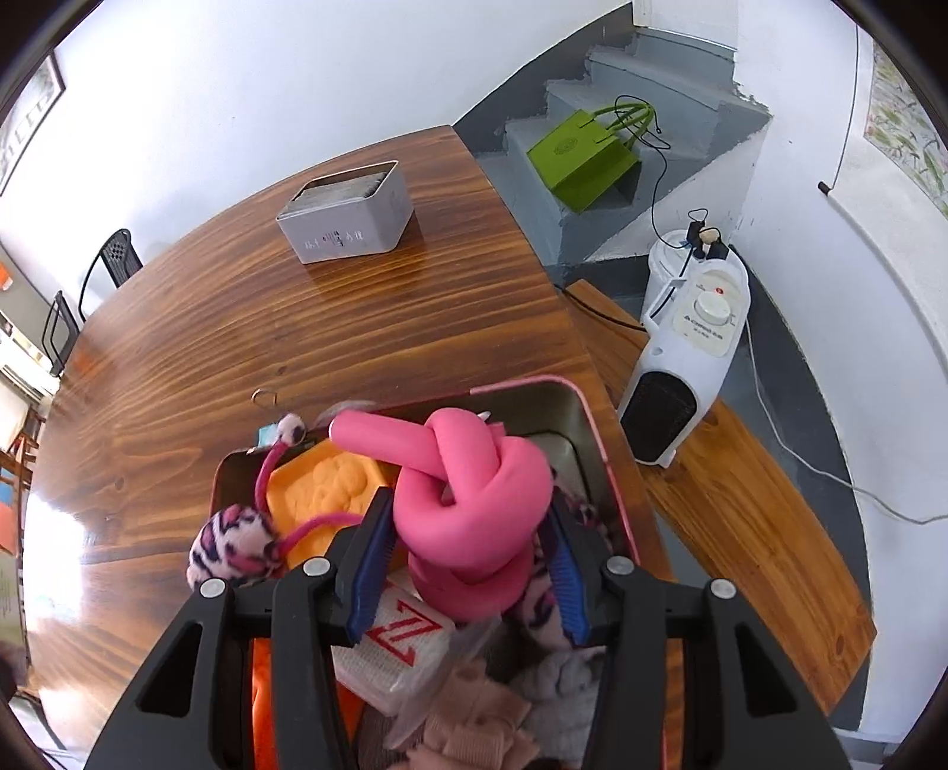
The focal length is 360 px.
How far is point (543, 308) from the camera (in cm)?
23.8
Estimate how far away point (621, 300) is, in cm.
112.8
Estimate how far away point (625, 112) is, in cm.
70.6
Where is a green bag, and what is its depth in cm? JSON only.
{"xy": [580, 159], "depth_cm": 74.8}
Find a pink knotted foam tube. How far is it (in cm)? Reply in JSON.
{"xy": [468, 546], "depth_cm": 8.1}
